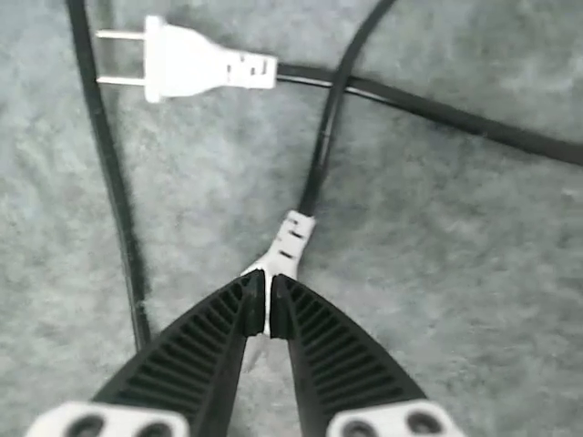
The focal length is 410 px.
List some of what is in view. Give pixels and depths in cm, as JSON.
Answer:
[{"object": "white held plug", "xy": [283, 238], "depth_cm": 13.9}]

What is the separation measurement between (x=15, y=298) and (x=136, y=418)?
0.109 meters

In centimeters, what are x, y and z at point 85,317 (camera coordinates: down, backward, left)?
(3.6, -14.9, 7.8)

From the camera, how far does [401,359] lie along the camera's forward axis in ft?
0.471

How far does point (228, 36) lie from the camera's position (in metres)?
0.130

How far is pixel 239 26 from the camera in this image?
130mm

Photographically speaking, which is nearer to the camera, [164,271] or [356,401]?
[356,401]

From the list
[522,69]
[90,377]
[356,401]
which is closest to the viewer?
[356,401]

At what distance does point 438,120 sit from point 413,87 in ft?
0.043

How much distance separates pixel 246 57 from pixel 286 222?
5.3cm

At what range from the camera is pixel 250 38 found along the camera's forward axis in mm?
130

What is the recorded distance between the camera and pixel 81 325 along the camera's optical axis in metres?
0.150

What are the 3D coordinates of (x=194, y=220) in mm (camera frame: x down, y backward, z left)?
(1, -140, 36)

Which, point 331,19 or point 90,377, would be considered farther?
point 90,377

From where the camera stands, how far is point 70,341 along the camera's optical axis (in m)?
0.151

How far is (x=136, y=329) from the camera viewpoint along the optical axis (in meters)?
0.148

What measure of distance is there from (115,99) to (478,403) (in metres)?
0.161

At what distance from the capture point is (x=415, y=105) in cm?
12.8
